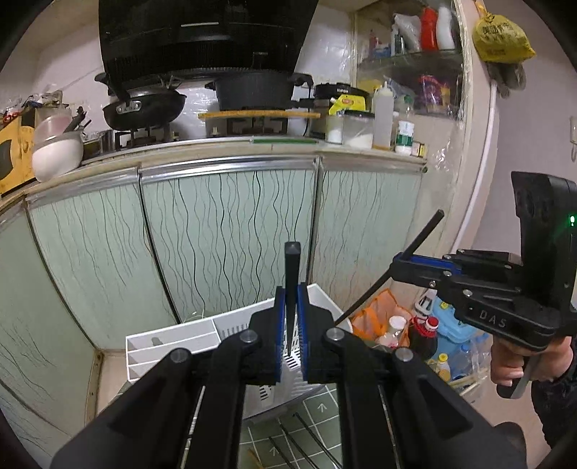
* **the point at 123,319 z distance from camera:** 56.5 cm
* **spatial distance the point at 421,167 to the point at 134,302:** 106.4 cm
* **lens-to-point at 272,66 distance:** 77.7 cm
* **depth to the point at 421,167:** 66.3 cm
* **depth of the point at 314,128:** 86.7 cm
